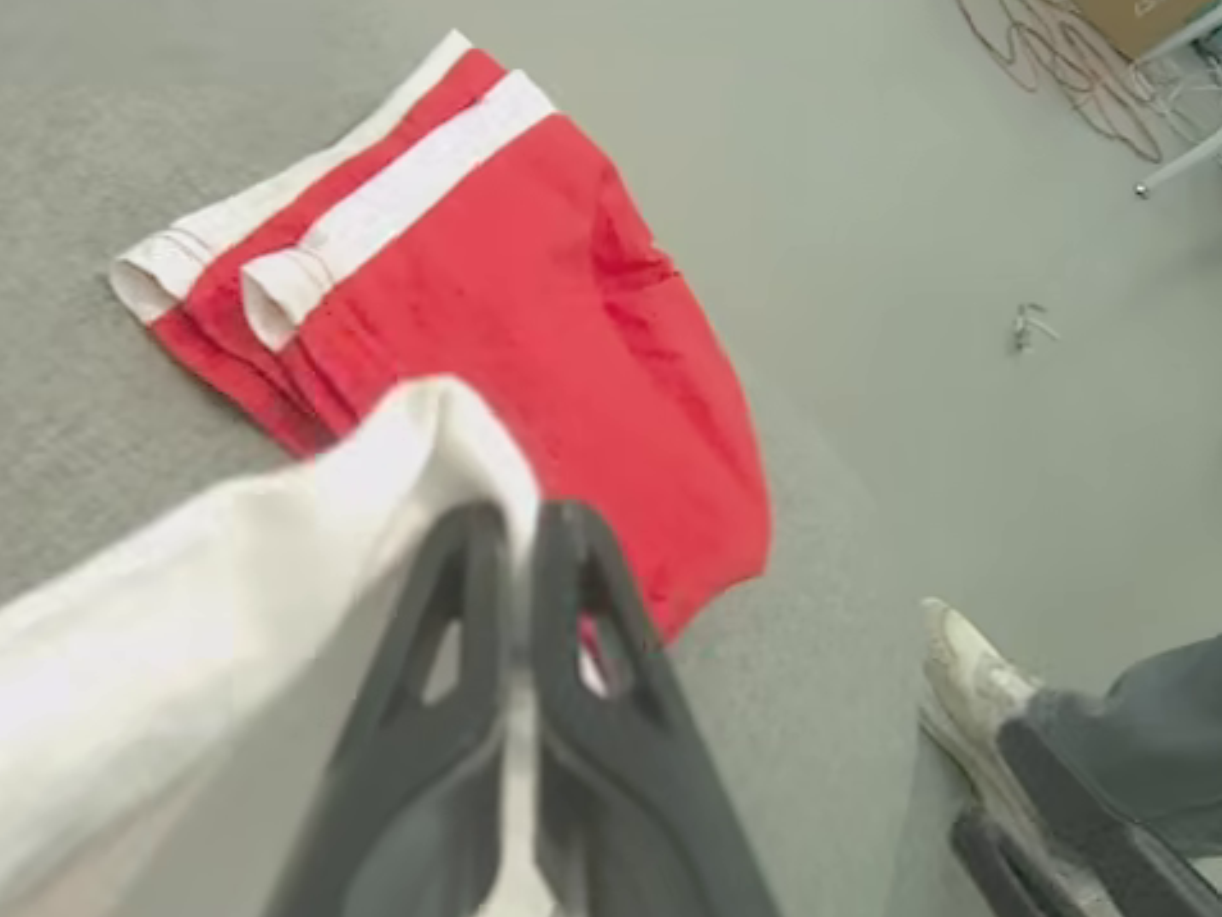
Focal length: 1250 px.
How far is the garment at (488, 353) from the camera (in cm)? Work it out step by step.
Real size ≈ 16.0 cm
Opposite edges: (299, 164), (722, 588)
Size in the image = √((722 - 299)² + (588 - 164)²) = 599 px
Depth = focal length · real size / size in the image = 1250 · 16.0 / 599 = 33.4 cm
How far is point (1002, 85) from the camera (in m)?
2.205
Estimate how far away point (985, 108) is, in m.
2.116
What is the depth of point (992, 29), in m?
2.319
